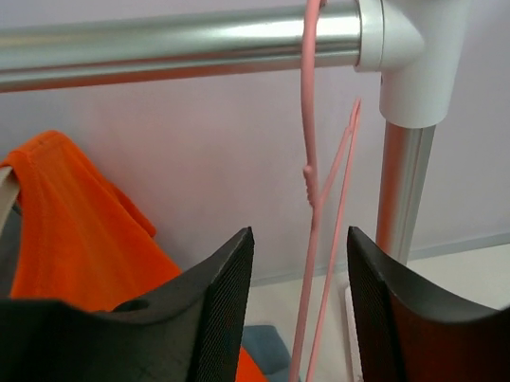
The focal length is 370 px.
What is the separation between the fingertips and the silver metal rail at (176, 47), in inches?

about 3.2 inches

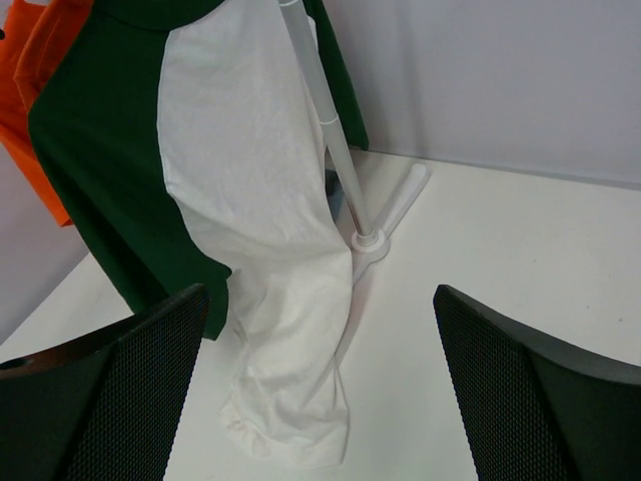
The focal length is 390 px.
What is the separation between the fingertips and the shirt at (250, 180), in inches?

about 13.4 inches

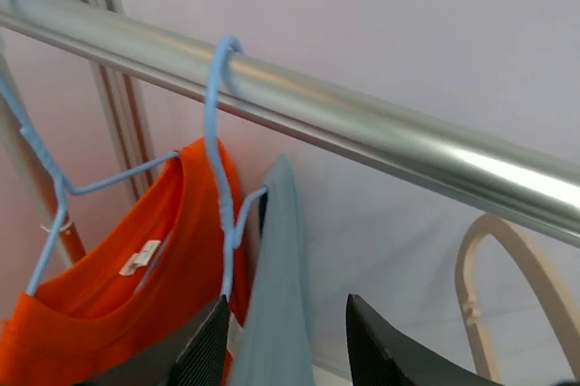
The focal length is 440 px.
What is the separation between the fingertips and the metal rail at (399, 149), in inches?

about 2.5 inches

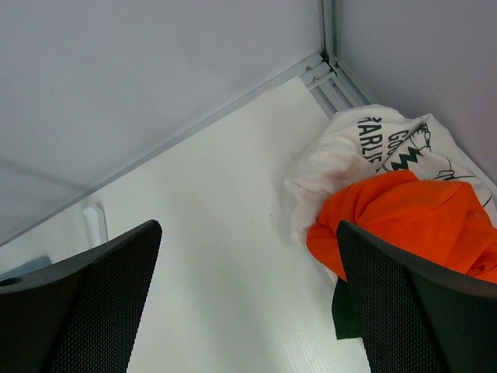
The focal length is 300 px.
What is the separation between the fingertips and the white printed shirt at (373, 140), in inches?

about 12.8 inches

